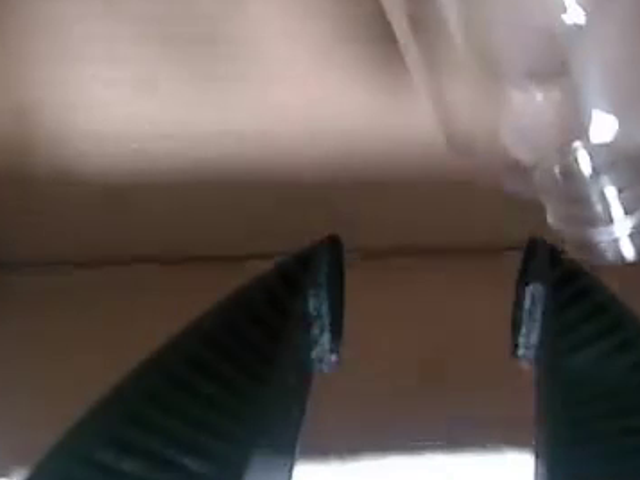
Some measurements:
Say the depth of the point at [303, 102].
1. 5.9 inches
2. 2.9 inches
1. 5.9 inches

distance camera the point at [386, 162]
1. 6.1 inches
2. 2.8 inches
1. 6.1 inches

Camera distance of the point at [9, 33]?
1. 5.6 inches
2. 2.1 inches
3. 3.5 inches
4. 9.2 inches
1. 5.6 inches

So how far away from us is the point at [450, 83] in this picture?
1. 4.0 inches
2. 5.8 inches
2. 5.8 inches

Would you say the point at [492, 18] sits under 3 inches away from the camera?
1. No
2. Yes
1. No

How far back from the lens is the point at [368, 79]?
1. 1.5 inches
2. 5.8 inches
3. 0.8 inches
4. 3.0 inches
2. 5.8 inches

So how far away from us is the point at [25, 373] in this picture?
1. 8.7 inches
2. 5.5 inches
2. 5.5 inches

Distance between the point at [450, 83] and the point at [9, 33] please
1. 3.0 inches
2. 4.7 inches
1. 3.0 inches

